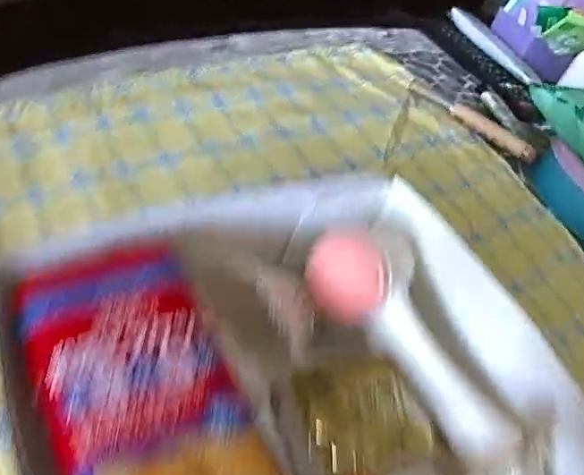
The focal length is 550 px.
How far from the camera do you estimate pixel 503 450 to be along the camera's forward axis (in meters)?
0.201

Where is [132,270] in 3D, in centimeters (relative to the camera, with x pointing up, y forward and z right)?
(-1.0, 19.2, -5.7)

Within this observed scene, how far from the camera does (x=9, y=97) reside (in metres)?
0.359

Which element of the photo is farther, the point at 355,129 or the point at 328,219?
the point at 355,129

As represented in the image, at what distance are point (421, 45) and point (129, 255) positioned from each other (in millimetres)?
474

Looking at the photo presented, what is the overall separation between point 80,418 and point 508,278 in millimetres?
286

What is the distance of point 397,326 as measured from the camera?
0.237m

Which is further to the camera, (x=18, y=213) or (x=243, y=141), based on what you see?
(x=243, y=141)

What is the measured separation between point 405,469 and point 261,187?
0.651ft

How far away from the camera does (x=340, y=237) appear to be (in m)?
0.242

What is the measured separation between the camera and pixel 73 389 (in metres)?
0.156

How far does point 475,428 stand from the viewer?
215 mm

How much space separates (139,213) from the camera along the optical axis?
0.311m

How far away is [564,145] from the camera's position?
41.7cm

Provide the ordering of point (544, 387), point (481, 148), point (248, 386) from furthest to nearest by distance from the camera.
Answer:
point (481, 148) > point (544, 387) > point (248, 386)

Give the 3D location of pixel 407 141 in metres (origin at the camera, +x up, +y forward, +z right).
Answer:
(0.076, 0.419, 0.087)

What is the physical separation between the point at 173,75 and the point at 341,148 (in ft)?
0.467

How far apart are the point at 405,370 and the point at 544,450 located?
0.240ft

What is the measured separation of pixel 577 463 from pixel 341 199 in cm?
16.0

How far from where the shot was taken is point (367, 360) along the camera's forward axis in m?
0.241

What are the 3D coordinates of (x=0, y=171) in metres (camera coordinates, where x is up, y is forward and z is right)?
(0.049, 0.309, -0.180)

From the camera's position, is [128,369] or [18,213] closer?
[128,369]

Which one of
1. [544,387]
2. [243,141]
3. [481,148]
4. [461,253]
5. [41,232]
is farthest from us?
[481,148]
